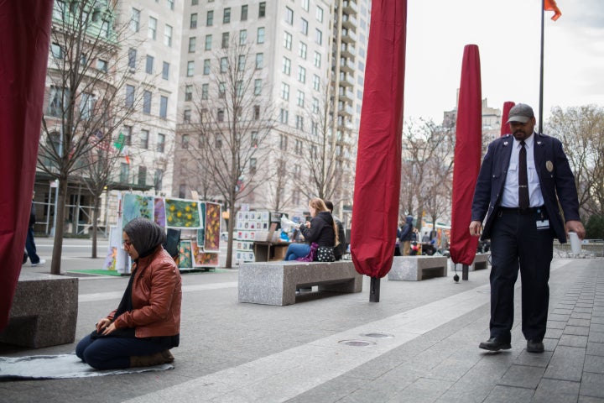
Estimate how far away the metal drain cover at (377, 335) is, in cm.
657.0
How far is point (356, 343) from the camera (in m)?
6.086
